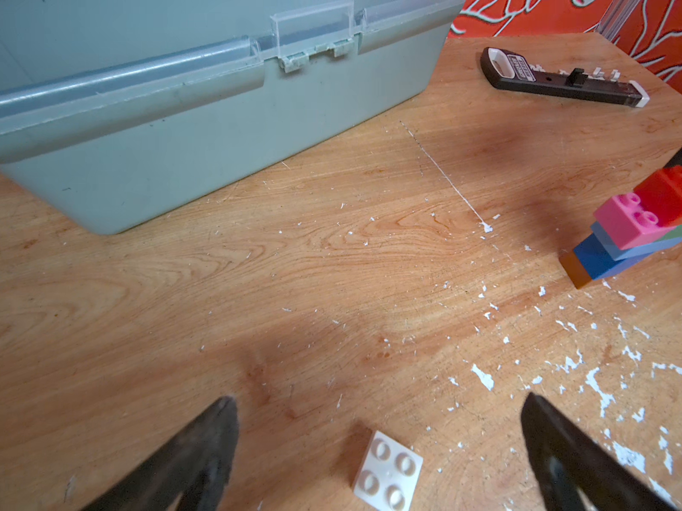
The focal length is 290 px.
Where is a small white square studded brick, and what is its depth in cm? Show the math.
Pixel: (387, 477)
Edge pixels: (362, 464), (415, 485)
Apparent size = sqrt((415 - 362)**2 + (485 - 464)**2) = 57 px
Actual size ~ 3.2 cm
Distance = focal length * actual size / apparent size = 290 * 3.2 / 57 = 16.3 cm
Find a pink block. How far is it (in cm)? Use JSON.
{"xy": [631, 224], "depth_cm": 19.8}
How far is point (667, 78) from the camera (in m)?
0.605
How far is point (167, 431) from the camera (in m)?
0.178
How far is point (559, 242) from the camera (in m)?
0.304
